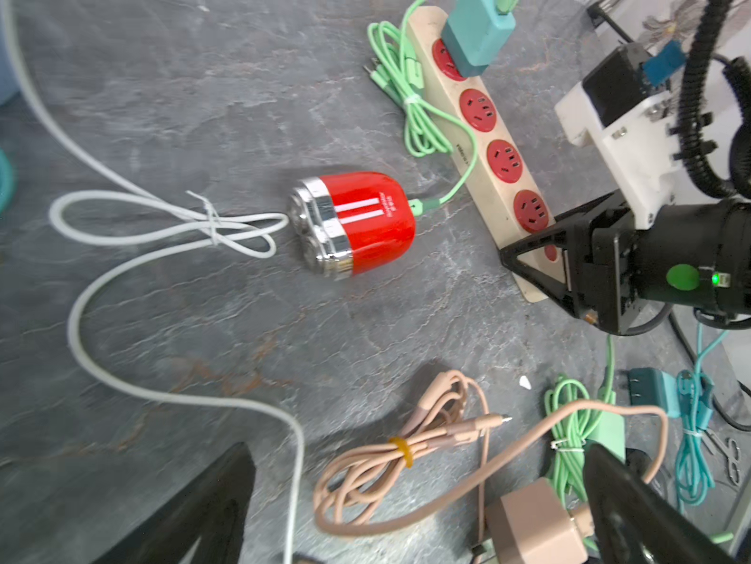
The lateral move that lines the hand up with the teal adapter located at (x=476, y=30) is 3.9 cm to the right.
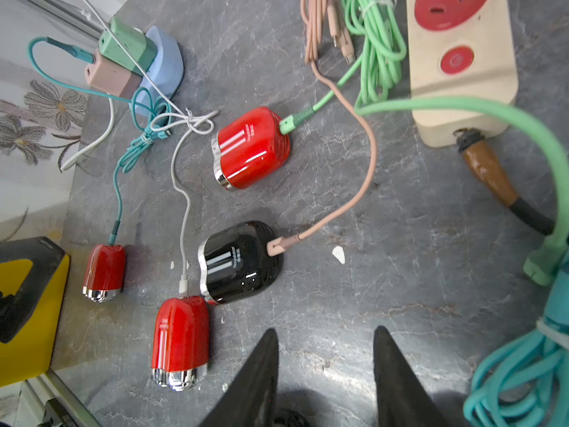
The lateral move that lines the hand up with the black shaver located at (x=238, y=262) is 6.2 cm to the left.
